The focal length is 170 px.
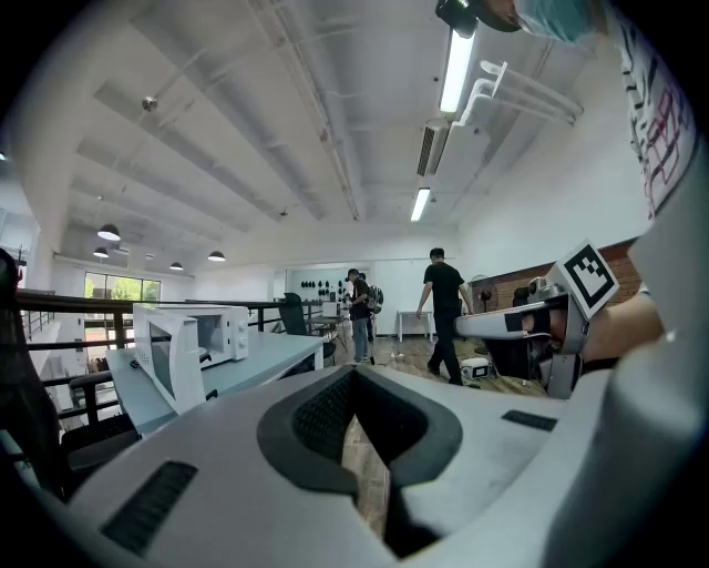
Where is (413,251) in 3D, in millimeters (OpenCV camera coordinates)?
(1753, -926, 4659)

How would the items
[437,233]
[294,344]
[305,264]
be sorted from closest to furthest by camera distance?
[294,344] → [437,233] → [305,264]

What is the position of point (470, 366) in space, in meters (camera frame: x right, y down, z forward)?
(1.503, 1.075, 1.768)

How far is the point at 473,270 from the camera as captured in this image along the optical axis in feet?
11.884

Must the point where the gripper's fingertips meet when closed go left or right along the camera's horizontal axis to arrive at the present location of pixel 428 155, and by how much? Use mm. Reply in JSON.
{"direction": "right", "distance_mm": 1012}

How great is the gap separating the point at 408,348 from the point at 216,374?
3.557 m

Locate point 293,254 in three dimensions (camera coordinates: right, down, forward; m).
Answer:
(-1.951, -0.924, 5.198)

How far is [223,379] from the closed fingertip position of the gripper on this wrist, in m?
0.661

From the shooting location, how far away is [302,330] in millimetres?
2177

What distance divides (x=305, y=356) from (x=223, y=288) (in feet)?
19.976

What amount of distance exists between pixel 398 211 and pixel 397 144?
7.456 ft

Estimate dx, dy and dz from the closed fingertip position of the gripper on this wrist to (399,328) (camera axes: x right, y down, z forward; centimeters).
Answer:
(122.7, 117.9, 421.6)

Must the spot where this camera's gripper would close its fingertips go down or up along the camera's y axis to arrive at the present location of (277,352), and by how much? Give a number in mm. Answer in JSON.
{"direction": "down", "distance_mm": 347}

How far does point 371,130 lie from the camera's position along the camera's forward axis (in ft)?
6.745

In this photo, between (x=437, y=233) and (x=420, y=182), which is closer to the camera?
(x=420, y=182)

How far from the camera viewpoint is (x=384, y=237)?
4.843m

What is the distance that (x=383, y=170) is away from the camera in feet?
9.747

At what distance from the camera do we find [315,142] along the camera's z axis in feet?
7.733

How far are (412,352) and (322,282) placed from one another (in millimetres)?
3599

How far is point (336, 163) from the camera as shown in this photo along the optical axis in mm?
2606

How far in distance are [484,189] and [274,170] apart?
14.495ft

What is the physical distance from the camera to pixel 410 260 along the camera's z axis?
466.6 centimetres

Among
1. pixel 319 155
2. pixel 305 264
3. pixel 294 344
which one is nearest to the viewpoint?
pixel 294 344

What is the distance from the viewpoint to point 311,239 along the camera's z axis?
5196mm

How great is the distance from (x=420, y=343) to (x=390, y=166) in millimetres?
3923

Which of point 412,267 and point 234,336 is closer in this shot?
point 234,336

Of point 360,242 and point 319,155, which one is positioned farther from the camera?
point 360,242
